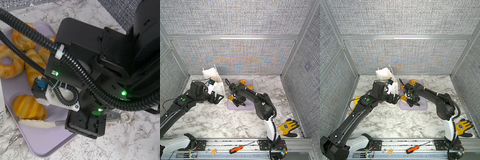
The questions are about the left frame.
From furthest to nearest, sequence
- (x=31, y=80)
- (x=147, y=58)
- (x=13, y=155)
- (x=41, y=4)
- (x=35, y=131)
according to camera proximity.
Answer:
(x=41, y=4)
(x=31, y=80)
(x=35, y=131)
(x=13, y=155)
(x=147, y=58)

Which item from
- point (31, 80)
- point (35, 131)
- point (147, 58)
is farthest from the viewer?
point (31, 80)

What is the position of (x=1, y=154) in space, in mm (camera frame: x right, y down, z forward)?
(-180, 161, 282)

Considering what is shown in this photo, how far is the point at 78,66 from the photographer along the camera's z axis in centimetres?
15.3

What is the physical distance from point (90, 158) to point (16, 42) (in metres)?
0.376

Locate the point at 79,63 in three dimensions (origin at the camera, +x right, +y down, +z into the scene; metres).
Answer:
(-0.001, -0.016, 0.157)

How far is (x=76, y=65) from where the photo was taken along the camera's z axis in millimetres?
152

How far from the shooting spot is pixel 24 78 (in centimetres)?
39.7

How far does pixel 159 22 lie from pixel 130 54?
37 millimetres

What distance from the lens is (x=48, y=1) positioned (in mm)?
628

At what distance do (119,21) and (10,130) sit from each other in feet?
2.367

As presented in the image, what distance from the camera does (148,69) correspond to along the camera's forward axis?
0.142 metres

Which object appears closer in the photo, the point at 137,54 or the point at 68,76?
the point at 137,54

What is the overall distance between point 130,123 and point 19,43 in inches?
16.38

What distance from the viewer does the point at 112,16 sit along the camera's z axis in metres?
0.745

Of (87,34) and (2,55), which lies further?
(2,55)

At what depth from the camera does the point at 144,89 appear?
15.6 cm

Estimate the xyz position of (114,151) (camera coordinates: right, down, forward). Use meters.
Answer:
(0.094, 0.191, 0.405)

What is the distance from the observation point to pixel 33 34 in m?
0.140

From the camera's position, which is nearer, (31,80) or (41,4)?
(31,80)

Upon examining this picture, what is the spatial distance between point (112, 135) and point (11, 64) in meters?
0.357

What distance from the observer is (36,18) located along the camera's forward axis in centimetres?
54.5

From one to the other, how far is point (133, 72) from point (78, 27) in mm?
72
